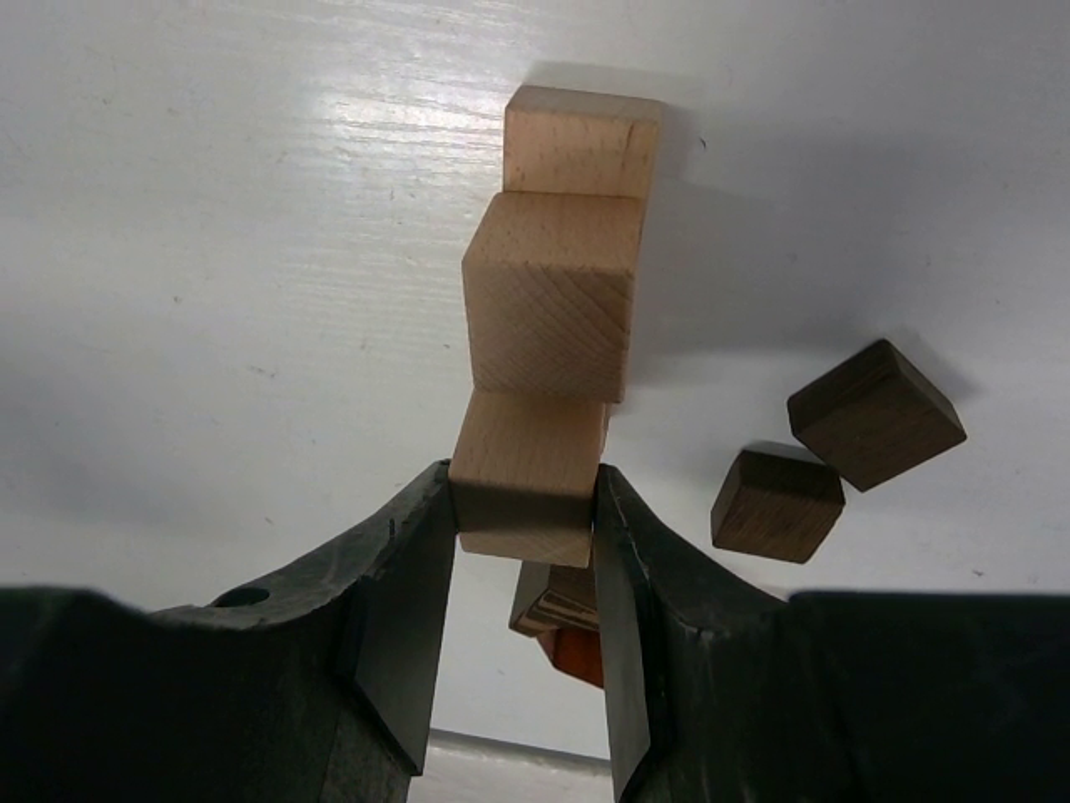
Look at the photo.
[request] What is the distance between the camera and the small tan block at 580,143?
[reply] 126 mm
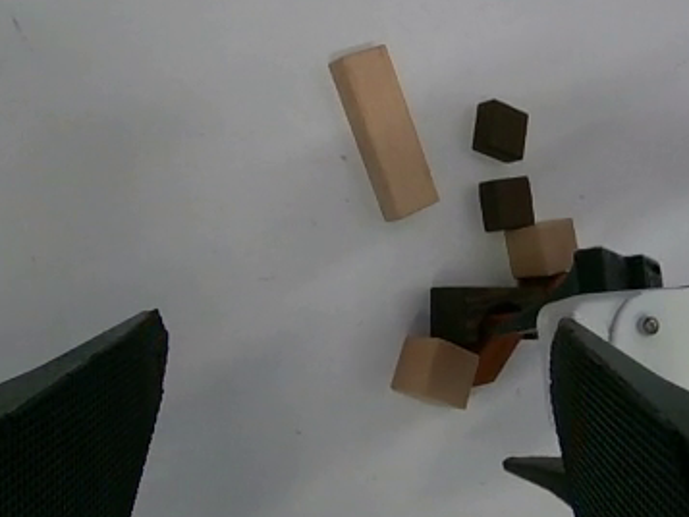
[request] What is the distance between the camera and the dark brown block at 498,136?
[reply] 444 mm
